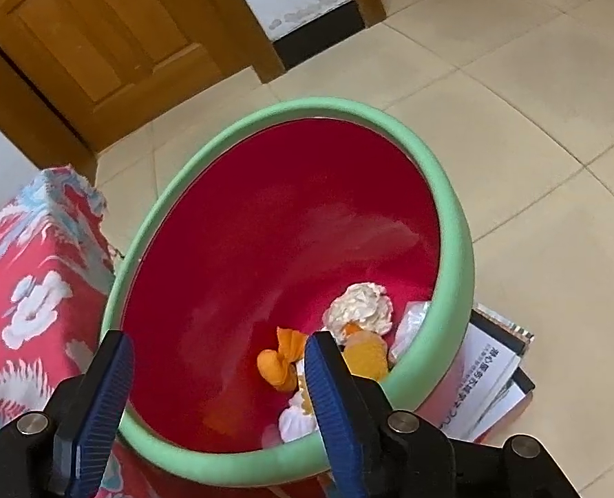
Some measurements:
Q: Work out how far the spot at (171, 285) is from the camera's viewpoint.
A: about 0.331 metres
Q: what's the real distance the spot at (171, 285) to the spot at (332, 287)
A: about 0.184 metres
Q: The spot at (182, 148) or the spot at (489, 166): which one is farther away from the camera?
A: the spot at (182, 148)
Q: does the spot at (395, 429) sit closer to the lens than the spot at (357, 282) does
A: yep
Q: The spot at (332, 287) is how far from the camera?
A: about 0.453 metres
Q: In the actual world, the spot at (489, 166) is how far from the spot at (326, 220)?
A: about 0.655 metres
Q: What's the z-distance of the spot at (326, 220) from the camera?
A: about 0.375 metres
